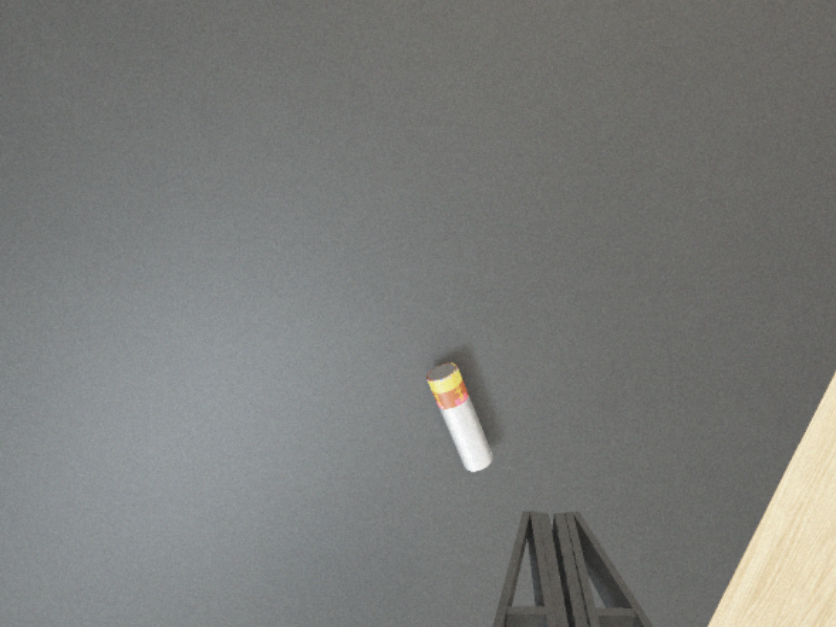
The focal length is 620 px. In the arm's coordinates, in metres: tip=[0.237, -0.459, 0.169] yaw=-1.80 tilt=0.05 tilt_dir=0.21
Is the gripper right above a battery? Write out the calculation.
Battery: pixel (459, 417)
Going straight down, the gripper lands at: (504, 237)
Error right in the image ≈ -0.020 m
Error up in the image ≈ -0.100 m
Image right, in the arm's axes = (cos(yaw), sin(yaw)) = (cos(-1.80), sin(-1.80)) = (-0.227, -0.974)
Image up, in the arm's axes = (-sin(yaw), cos(yaw)) = (0.974, -0.227)
Move = error right × image right + error up × image up = -0.020 × (-0.227, -0.974) + (-0.100) × (0.974, -0.227) = (-0.093, 0.042) m
New position = tip + move = (0.237, -0.459) + (-0.093, 0.042) = (0.144, -0.417) m
Distance to move = √((-0.093)² + 0.042²) = 0.102 m
Lined up (within 0.02 m)? 0.102 ≥ 0.02, so no
